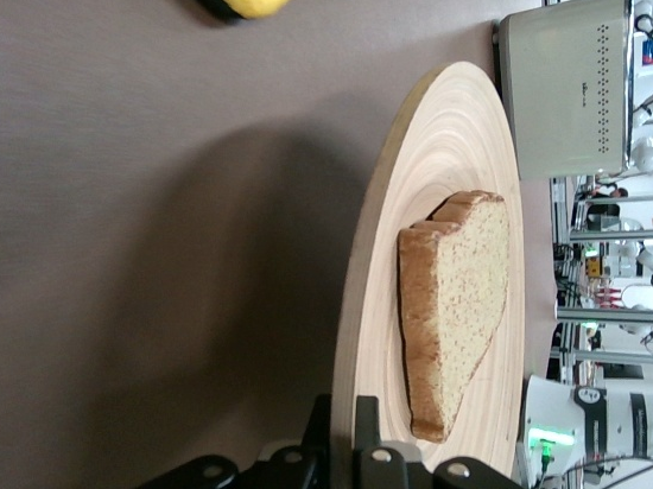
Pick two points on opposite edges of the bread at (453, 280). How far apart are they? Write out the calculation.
True size: about 12.1 cm
Edge pixels: (453, 196), (453, 425)
Apparent size = 425 - 196 = 229 px
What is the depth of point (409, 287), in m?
0.207
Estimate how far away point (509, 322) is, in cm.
35.1
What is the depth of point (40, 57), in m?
0.131
